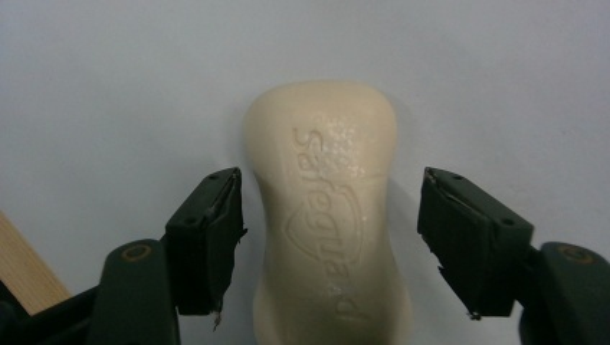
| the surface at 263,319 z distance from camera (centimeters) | 8.2 |
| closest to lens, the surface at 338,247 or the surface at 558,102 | surface at 338,247 |
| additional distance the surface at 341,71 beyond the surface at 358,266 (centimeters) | 3.4 |
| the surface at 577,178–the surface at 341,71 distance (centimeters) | 10.2 |
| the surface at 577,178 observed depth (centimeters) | 12.2 |
